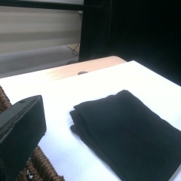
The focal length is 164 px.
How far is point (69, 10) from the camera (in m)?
1.11
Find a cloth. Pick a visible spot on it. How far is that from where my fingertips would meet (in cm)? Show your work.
Where the fingertips would meet: at (122, 101), depth ≈ 11.4 cm
Cloth: at (132, 132), depth ≈ 35.1 cm
Ahead = object depth − fingertip depth = 35.1 − 11.4 = 23.7 cm
Right of the fingertips ≈ 4.3 cm
Down from the fingertips ≈ 8.2 cm
Total distance = √(ahead² + right² + down²) = √(23.7² + 4.3² + 8.2²) = 25.4 cm
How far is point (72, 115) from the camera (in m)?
0.34
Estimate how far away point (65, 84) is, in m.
0.46
